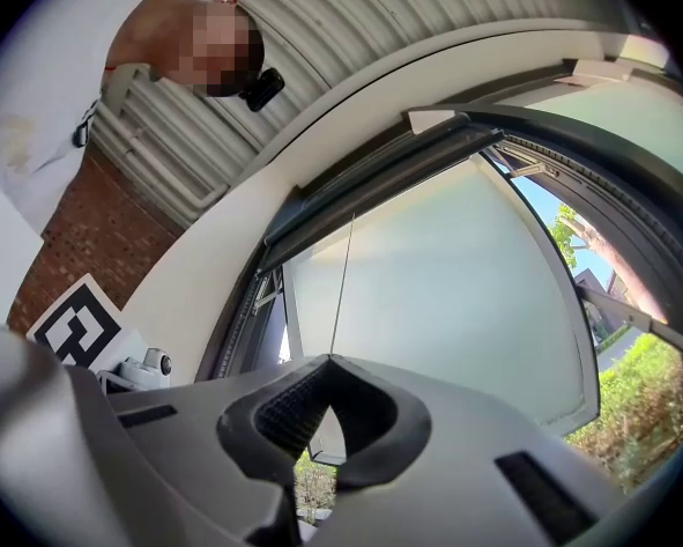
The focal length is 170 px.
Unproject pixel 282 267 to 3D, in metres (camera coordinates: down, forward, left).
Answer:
(-0.023, 0.675, 0.235)

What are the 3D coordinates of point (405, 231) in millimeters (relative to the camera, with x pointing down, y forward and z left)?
(-124, 505, -192)

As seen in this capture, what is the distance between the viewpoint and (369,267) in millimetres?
537

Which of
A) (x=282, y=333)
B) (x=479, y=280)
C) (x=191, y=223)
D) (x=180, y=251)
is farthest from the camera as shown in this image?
(x=191, y=223)

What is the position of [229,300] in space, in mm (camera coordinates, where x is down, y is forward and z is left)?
(88, 503, 363)

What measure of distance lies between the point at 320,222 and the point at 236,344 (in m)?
0.455

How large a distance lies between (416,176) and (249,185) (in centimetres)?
80.5

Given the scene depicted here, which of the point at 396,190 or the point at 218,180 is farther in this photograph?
the point at 218,180

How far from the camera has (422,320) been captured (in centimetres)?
41.7

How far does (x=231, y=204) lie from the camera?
655mm

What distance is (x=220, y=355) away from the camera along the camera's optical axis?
14.85 inches

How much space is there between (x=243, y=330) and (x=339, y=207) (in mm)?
483

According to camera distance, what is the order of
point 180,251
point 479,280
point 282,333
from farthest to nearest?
point 282,333 → point 180,251 → point 479,280

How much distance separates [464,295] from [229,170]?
6.417 feet

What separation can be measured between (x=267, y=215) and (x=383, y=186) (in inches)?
24.28

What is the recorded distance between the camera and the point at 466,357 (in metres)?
0.337

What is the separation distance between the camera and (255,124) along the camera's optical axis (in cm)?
107.6

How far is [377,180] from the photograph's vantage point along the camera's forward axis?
1.628 feet

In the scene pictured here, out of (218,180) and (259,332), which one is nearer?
(259,332)

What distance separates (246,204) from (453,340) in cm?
94.5

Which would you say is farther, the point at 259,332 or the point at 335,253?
the point at 335,253

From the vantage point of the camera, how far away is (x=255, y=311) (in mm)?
514

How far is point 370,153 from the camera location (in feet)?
3.366
